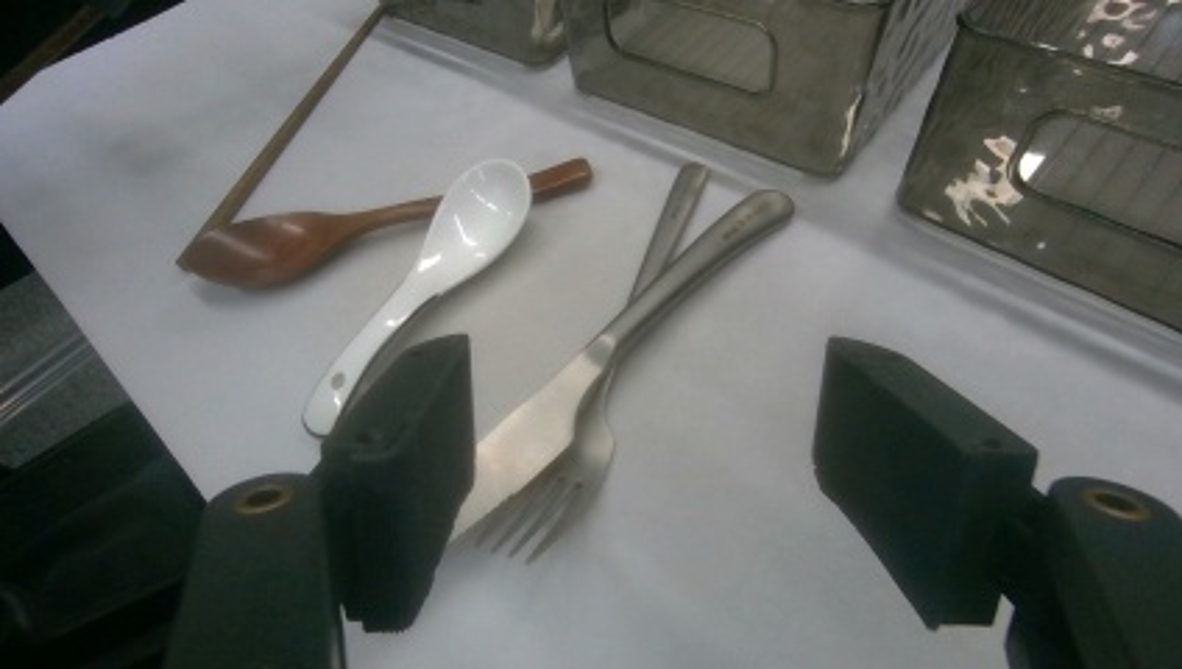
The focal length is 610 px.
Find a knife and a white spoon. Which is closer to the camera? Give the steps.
Knife: pixel (531, 439), depth: about 19.6 cm
White spoon: pixel (478, 218), depth: about 25.5 cm
Compare the depths: 19.6 < 25.5
Answer: knife
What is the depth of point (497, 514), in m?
0.195
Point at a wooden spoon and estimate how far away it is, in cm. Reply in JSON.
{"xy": [260, 252], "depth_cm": 25.9}
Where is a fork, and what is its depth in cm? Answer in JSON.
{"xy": [556, 494], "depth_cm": 19.5}
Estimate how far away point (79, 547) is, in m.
0.289
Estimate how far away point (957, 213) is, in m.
0.225
